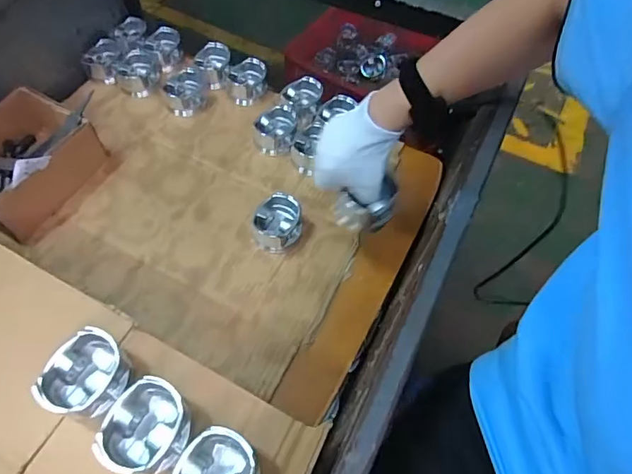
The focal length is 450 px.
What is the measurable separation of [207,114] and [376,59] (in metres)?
0.827

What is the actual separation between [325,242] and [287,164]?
156 mm

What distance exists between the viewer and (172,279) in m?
0.627

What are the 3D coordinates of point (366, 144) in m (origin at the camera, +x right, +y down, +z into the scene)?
(0.054, -0.102, 0.500)

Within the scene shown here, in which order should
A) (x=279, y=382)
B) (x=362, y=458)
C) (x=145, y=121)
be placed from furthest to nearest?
1. (x=145, y=121)
2. (x=279, y=382)
3. (x=362, y=458)

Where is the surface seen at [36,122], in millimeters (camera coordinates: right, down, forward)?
(-467, -191, 711)

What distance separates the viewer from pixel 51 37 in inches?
30.20

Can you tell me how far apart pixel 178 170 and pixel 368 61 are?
920 mm

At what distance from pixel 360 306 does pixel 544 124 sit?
3.295 feet

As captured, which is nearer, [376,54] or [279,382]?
[279,382]

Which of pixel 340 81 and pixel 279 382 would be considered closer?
pixel 279 382

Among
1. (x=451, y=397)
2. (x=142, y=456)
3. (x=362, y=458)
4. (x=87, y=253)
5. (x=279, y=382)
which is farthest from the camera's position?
(x=87, y=253)

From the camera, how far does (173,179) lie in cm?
71.8

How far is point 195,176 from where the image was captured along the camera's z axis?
0.727 metres

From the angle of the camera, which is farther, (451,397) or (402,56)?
(402,56)

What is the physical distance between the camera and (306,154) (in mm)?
740

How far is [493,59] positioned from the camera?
0.438 metres

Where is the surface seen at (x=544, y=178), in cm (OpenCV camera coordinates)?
(58.6, -15.3, 121.6)

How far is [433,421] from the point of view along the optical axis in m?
0.434

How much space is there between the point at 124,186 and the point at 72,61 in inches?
12.43

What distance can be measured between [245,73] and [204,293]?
0.416 m

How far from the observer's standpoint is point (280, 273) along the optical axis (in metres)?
0.647

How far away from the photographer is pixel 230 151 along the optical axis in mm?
750
